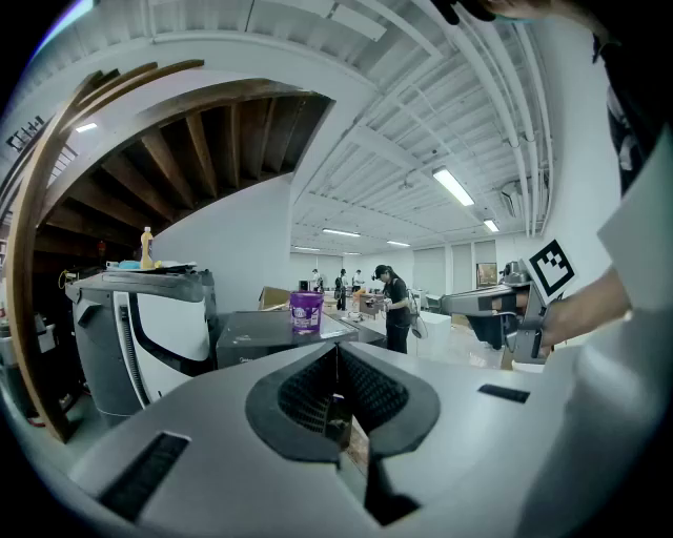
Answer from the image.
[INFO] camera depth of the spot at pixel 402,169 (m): 2.02
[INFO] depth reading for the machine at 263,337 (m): 0.58
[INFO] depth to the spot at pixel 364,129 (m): 1.30
